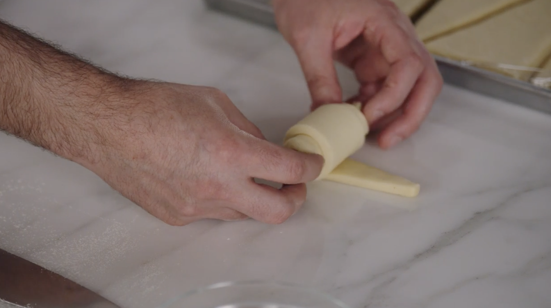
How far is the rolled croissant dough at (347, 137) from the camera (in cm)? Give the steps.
Edges: (338, 103), (406, 196)
Actual size: about 8.1 cm
Size in pixels = sqrt((406 - 338)^2 + (196 - 103)^2) = 115 px
Focal length: about 1180 px
Depth = focal length * actual size / size in pixels = 1180 * 8.1 / 115 = 83.1 cm
